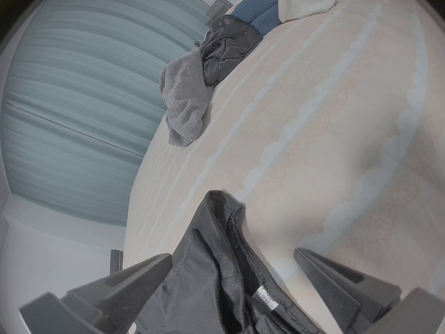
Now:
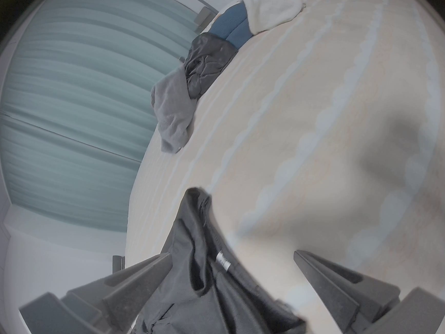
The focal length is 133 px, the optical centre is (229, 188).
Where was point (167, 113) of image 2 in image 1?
[180, 98]
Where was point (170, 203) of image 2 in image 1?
[178, 206]
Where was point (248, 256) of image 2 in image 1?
[307, 293]
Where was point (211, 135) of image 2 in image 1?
[239, 125]
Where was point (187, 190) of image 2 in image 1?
[208, 193]
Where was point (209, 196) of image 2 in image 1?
[242, 205]
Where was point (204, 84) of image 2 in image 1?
[223, 70]
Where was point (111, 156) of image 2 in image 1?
[113, 148]
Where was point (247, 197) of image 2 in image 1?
[309, 214]
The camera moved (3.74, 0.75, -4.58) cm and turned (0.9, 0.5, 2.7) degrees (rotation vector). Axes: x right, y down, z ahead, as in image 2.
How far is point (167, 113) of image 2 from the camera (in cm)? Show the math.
Match in image 1: (180, 98)
Lens distortion: too large to triangulate
Depth by eye ≈ 26.0 cm
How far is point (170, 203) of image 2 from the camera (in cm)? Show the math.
Match in image 1: (178, 206)
Lens distortion: small
Corrected for the turn = (178, 206) rotated by (-0.9, -0.5, -2.7) degrees = (178, 211)
Disparity in x = 178 − 170 = 8 px, too small to triangulate
Depth by eye ≈ 27.3 cm
